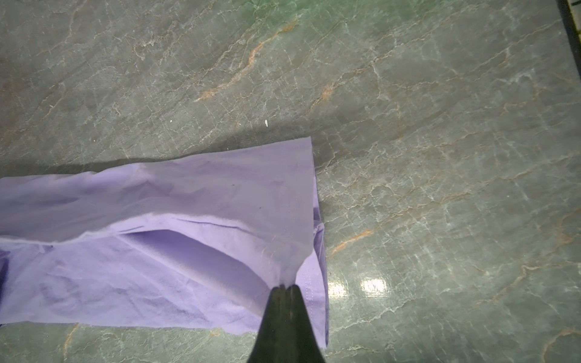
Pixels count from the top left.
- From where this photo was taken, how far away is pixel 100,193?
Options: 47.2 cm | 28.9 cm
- 28.9 cm
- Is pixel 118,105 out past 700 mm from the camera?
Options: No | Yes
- No
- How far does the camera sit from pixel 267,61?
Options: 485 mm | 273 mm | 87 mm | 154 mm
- 273 mm
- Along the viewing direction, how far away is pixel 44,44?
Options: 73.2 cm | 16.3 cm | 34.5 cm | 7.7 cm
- 34.5 cm
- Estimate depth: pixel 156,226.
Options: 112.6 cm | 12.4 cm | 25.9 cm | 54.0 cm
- 25.9 cm
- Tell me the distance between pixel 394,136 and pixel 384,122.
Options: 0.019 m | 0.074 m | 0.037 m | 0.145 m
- 0.019 m
